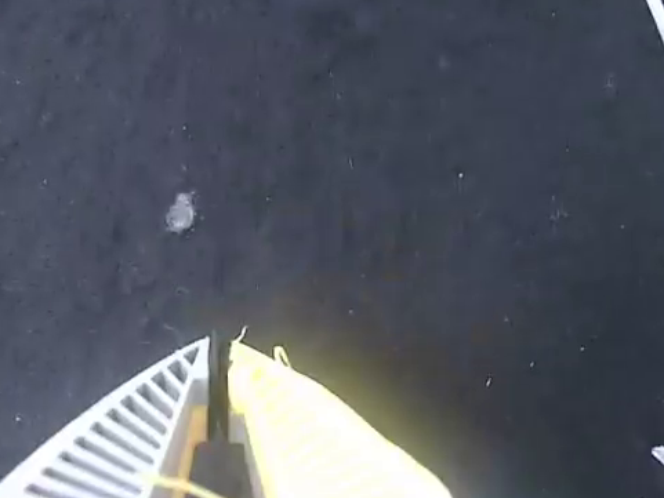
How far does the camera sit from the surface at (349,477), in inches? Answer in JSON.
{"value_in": 3.5}
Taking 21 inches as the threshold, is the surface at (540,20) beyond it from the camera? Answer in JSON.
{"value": false}
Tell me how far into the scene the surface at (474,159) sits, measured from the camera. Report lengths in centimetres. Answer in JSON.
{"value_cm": 19.9}
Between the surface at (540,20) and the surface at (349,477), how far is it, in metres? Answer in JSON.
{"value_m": 0.178}
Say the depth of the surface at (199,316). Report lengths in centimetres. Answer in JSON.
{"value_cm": 18.2}
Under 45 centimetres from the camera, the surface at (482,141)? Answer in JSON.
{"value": true}
